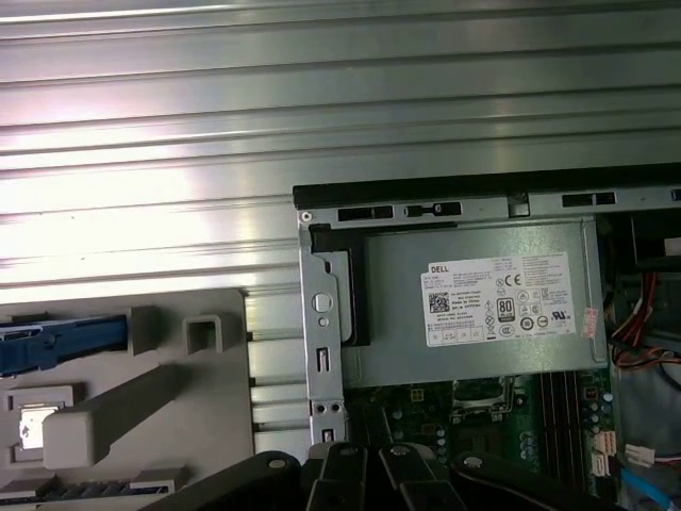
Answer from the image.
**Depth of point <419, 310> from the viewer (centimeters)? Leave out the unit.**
21.5

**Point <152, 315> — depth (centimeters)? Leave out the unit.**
36.0

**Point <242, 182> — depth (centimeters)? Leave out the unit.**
37.7

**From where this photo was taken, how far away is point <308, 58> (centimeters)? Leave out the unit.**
38.2

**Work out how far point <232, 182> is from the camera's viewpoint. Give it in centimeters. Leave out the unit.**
37.7

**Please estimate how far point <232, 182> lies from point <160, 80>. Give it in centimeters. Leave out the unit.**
11.6

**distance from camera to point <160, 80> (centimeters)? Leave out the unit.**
38.0

